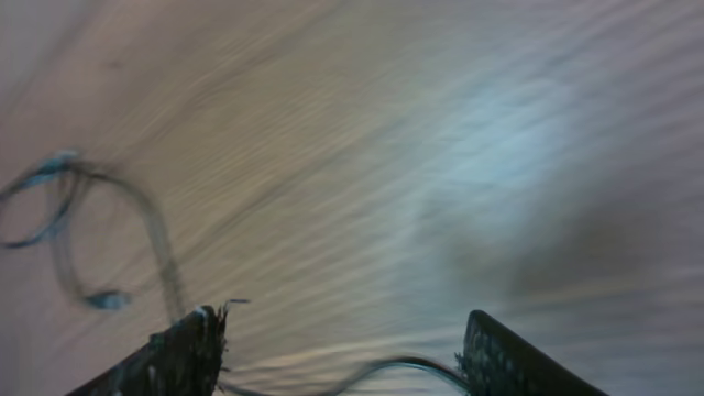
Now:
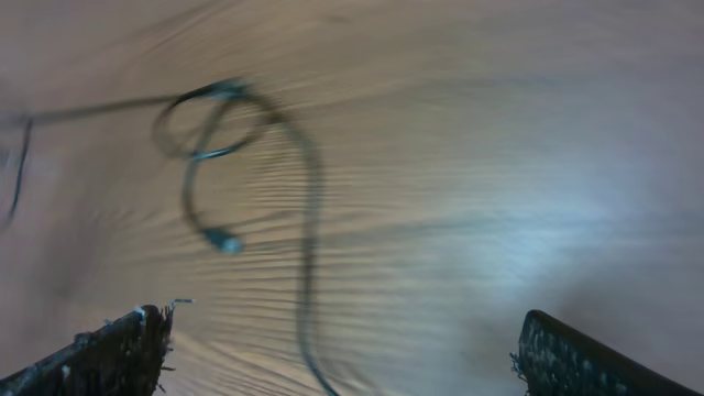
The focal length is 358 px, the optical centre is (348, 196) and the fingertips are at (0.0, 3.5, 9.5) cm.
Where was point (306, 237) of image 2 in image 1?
[161, 267]
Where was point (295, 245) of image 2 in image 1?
[159, 276]
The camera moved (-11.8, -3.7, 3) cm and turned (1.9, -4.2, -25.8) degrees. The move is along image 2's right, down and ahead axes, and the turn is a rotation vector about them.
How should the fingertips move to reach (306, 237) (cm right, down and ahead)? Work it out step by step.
Same point in image 1: (161, 267)
Lens distortion: small
With the camera's turn undone = (161, 267) rotated by (-1.9, 4.2, 25.8) degrees = (178, 196)
Shift in x = 178 - 306 = -128 px
Pixels from centre = 178 - 348 = -170 px
Depth = (focal length * move right - pixels from centre * move ahead) / shift = (358 * (-11.8) - (-170) * 3) / (-128) = (-4224.4 - (-510)) / (-128) = -3714.4 / (-128) = 29.0 cm
Right of the camera = (x - centre x) * depth / focal length = (306 - 348) * 29.0 / 358 = -3.4 cm
Down from the camera = (y - centre y) * depth / focal length = (237 - 196) * 29.0 / 358 = 3.3 cm
Offset = (right, down, depth) - fingertips = (-3.4, 3.3, 29.0) - (0.0, 3.5, 9.5) = (-3.4, -0.2, 19.5) cm
Would closing now pinch that exact spot? no
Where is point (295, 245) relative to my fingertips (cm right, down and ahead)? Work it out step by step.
Same point in image 1: (159, 276)
Lens distortion: small
With the camera's turn undone = (159, 276) rotated by (-1.9, 4.2, 25.8) degrees = (172, 203)
Shift in x = 172 - 295 = -123 px
Pixels from centre = 172 - 348 = -176 px
Depth = (focal length * move right - pixels from centre * move ahead) / shift = (358 * (-11.8) - (-176) * 3) / (-123) = (-4224.4 - (-528)) / (-123) = -3696.4 / (-123) = 30.1 cm
Right of the camera = (x - centre x) * depth / focal length = (295 - 348) * 30.1 / 358 = -4.5 cm
Down from the camera = (y - centre y) * depth / focal length = (245 - 196) * 30.1 / 358 = 4.1 cm
Offset = (right, down, depth) - fingertips = (-4.5, 4.1, 30.1) - (0.0, 3.5, 9.5) = (-4.5, 0.6, 20.6) cm
Would closing now pinch that exact spot? no
